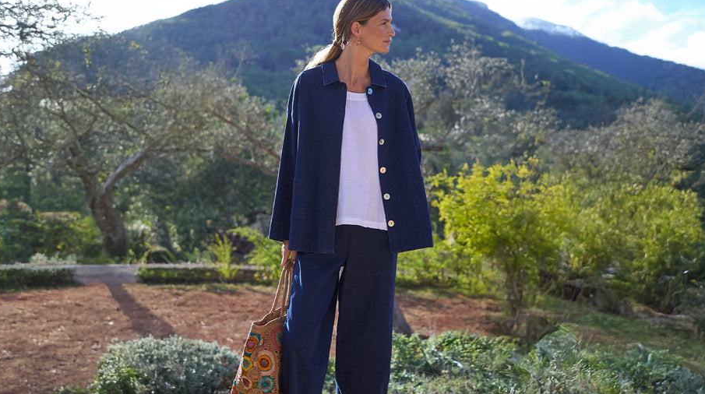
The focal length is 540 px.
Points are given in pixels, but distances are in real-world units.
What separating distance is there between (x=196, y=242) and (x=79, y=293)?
624 cm

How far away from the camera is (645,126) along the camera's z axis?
826 cm

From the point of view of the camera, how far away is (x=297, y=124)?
1.92 metres

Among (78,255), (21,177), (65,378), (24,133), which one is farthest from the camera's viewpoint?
(21,177)

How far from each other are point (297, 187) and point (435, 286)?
5417mm

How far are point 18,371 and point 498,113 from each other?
9019 mm

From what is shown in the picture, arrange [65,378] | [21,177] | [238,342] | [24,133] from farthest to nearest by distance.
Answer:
[21,177], [24,133], [238,342], [65,378]

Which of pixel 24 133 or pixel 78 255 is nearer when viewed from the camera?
pixel 24 133

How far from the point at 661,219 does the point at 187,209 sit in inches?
363

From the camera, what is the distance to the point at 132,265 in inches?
259

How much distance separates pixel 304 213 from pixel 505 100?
1318cm

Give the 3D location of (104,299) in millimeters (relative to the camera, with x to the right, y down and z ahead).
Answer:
(-2353, 973, 5233)

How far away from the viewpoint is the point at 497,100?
11848 mm

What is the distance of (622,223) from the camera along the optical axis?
5.38 m

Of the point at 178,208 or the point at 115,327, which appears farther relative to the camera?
the point at 178,208

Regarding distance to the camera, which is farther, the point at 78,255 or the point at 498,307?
the point at 78,255

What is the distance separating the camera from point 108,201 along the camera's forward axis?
828 centimetres

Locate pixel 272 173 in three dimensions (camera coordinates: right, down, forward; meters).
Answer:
(-0.91, -0.27, 6.18)

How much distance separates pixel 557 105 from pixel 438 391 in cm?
1305

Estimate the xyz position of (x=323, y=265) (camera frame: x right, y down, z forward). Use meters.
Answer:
(-0.09, 0.22, 1.79)

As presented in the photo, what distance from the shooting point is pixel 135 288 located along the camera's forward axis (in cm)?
587

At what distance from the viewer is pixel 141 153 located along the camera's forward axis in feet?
24.9

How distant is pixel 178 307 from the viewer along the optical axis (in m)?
5.23
